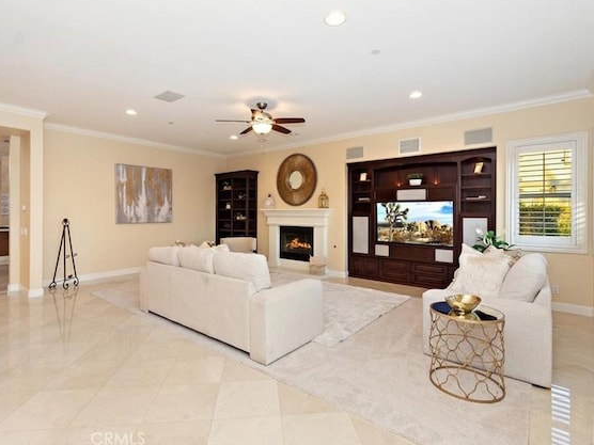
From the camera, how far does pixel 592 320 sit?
13.7 ft

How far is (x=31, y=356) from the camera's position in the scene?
2915 millimetres

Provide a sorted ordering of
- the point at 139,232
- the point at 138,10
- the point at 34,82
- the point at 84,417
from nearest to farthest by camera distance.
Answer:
the point at 84,417
the point at 138,10
the point at 34,82
the point at 139,232

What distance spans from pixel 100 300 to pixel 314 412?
3.99 metres

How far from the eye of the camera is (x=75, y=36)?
2836mm

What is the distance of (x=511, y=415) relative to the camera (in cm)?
219

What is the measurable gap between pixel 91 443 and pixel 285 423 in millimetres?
1131

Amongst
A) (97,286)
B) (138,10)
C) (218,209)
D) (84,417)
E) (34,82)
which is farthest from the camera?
(218,209)

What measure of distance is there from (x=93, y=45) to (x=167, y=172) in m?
4.63

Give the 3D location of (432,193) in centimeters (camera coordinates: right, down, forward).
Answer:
(234, -50, 578)

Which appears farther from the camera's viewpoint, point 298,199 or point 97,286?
point 298,199

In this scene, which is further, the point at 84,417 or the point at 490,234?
the point at 490,234

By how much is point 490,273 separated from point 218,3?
3285 mm

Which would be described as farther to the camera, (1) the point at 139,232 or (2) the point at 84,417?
(1) the point at 139,232

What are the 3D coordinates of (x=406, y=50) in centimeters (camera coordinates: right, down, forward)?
(106, -168, 322)

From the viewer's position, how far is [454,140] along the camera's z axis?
542 cm

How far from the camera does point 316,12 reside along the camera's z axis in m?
2.58

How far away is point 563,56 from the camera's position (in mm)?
3401

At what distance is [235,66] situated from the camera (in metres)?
3.50

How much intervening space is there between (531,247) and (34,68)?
6.64m

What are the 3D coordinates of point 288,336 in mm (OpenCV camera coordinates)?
(-78, 1058, 3042)

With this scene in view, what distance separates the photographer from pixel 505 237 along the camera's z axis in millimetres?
4968

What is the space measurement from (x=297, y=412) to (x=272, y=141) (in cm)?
594
